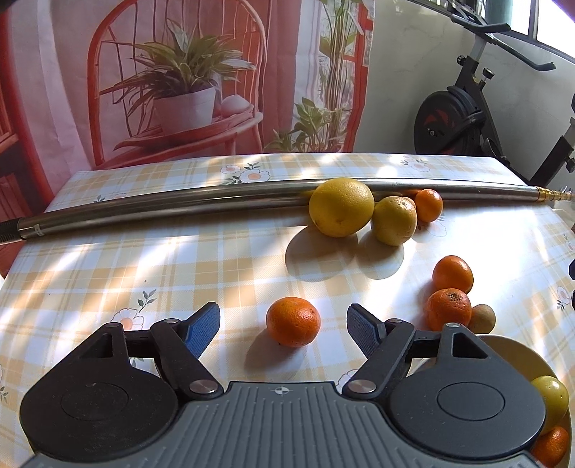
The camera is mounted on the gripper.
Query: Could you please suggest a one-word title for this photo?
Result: Fruit
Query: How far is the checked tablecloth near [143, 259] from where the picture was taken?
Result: Roughly 21.8 centimetres.
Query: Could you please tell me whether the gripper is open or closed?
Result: The gripper is open, with its two fingers spread apart.
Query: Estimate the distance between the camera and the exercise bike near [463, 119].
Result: Roughly 85.8 centimetres.
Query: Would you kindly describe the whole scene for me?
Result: A dark gripper reaches over a table with a pale checked covering, where several round fruits are scattered and more sit in a bowl at the lower right. A long metal pipe lies across the table. Behind it are a red chair holding a potted plant, some sheer pinkish-red fabric and an exercise bike.
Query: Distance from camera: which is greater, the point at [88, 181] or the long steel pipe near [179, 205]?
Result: The point at [88, 181].
